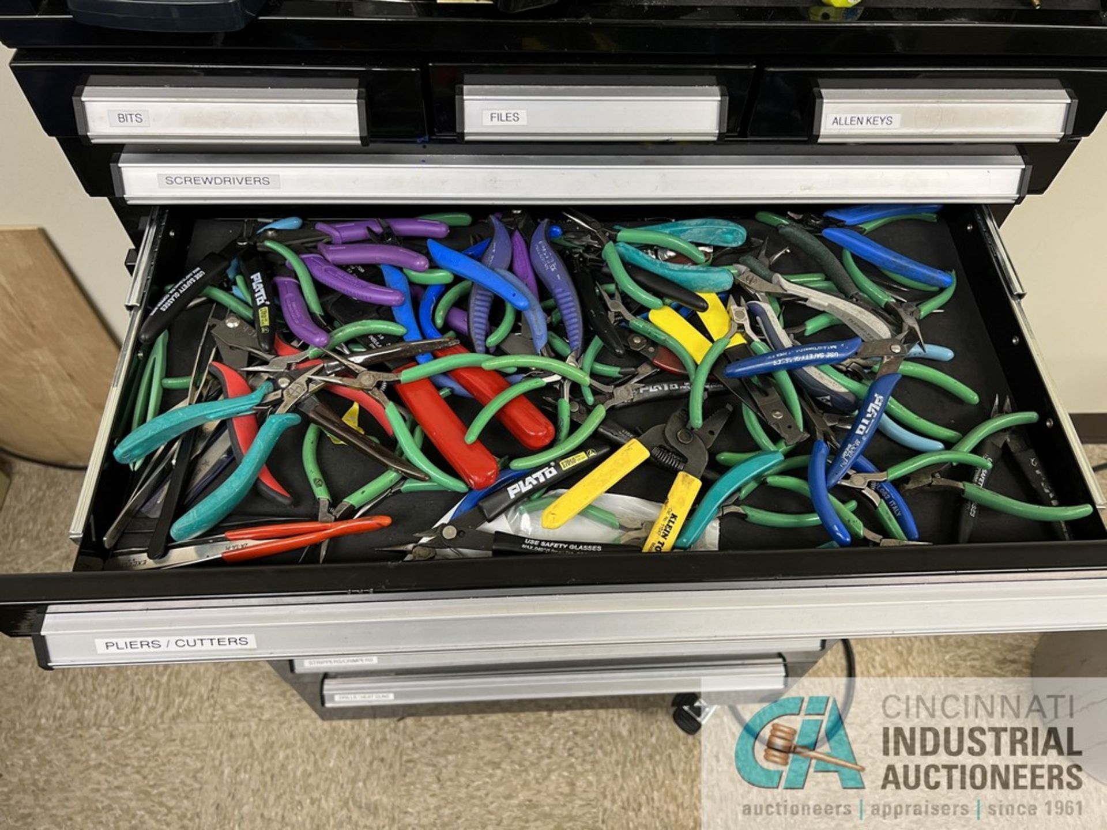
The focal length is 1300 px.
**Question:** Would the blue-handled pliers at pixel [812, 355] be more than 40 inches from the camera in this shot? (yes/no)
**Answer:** no

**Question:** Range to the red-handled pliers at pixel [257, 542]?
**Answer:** 32.9 inches

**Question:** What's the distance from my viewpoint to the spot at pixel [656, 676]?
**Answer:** 42.6 inches

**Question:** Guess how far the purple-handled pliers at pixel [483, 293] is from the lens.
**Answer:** 36.5 inches

